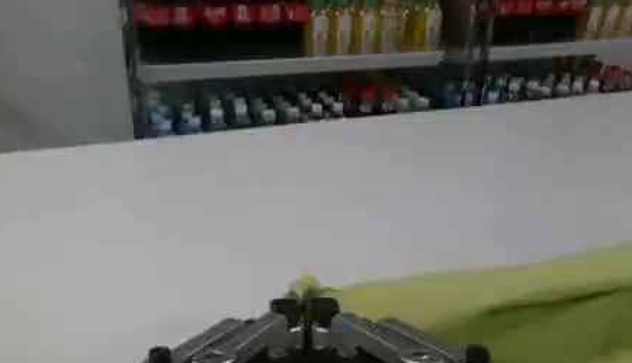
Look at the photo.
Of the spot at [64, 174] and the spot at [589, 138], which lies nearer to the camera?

the spot at [64, 174]

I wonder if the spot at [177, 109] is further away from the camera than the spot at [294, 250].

yes

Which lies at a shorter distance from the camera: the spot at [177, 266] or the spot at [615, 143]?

the spot at [177, 266]

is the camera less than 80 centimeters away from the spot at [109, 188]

yes

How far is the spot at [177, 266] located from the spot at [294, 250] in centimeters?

around 8.3 centimeters

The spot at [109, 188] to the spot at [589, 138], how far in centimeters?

around 54.1 centimeters

